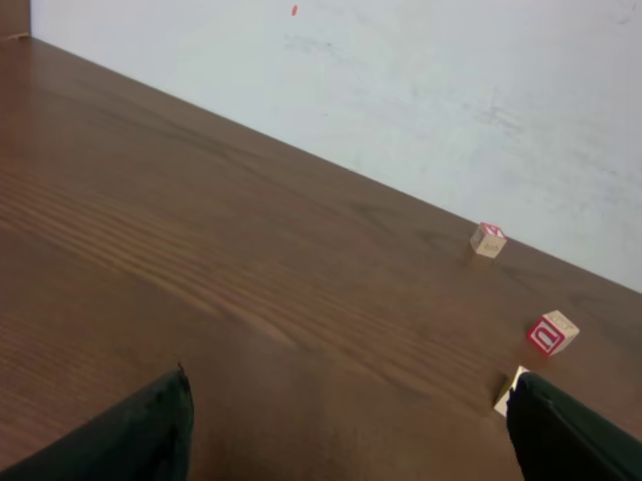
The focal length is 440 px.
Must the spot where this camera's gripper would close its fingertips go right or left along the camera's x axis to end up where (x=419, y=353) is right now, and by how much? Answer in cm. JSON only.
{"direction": "right", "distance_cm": 7.5}

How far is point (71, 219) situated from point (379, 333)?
0.263 m

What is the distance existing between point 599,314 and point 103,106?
0.648m

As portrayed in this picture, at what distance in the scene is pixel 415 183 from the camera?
1.957 feet

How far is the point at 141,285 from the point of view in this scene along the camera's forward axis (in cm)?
32.3

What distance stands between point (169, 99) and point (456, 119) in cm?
39.0

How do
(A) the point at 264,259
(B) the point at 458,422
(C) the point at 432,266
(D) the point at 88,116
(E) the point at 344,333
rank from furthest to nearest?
(D) the point at 88,116, (C) the point at 432,266, (A) the point at 264,259, (E) the point at 344,333, (B) the point at 458,422

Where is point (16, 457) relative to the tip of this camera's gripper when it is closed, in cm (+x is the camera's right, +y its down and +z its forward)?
(-14.8, 6.8, 11.7)

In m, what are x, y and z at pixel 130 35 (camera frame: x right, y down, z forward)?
(-0.256, -0.277, 0.602)

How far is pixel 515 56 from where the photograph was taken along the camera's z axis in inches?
19.62

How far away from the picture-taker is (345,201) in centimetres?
53.2

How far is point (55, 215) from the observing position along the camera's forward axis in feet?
1.163

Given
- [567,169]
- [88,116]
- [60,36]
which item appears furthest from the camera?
[60,36]

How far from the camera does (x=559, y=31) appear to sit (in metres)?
0.476

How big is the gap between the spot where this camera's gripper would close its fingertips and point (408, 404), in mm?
233

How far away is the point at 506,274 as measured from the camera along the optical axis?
0.507m

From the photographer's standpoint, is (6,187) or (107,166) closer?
(6,187)

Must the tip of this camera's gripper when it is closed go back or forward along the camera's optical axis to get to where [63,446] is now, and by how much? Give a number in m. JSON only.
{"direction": "back", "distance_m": 0.031}

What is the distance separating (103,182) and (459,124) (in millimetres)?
412

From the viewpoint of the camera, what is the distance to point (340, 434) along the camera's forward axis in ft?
0.886

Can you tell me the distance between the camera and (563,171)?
0.541 metres

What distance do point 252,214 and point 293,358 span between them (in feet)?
0.593

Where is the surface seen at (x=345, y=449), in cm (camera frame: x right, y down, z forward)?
(1.5, 12.8, 26.3)

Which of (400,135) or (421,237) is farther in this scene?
(400,135)

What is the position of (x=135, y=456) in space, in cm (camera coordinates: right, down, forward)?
(-3.1, 3.6, 7.4)

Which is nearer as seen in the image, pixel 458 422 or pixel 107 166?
pixel 458 422

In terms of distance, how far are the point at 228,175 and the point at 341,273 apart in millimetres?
180
